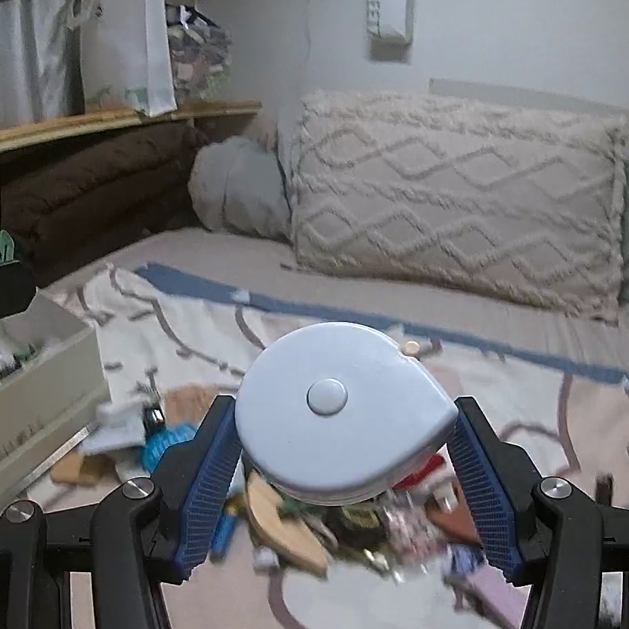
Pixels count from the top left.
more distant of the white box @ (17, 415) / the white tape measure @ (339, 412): The white box.
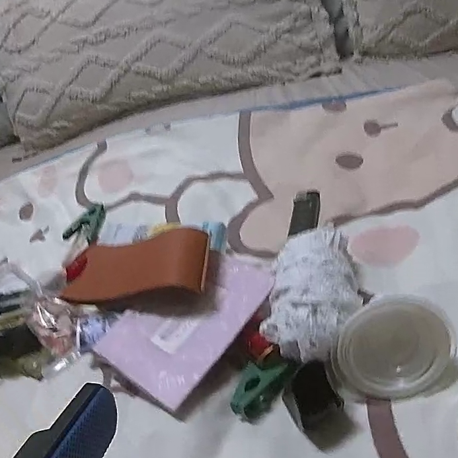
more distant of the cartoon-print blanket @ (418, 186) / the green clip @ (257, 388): The cartoon-print blanket.
